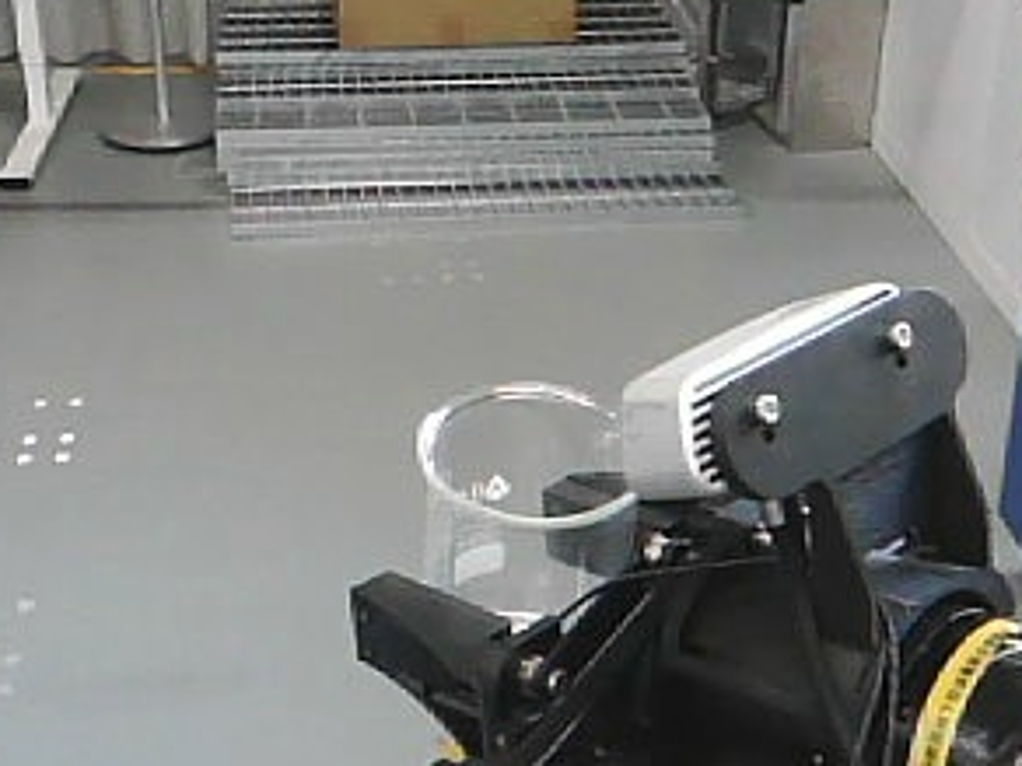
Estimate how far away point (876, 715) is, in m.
0.335
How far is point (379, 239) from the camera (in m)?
3.241
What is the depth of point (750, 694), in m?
0.354
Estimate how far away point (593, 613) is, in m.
0.374
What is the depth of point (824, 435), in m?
0.331
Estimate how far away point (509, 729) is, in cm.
36.7
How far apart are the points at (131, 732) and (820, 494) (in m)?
1.779
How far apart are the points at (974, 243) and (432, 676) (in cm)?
277.7
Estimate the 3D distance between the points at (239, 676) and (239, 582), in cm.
17.6
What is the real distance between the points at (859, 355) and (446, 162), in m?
2.918
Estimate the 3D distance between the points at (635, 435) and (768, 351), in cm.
3.1
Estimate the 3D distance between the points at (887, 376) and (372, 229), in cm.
291.5
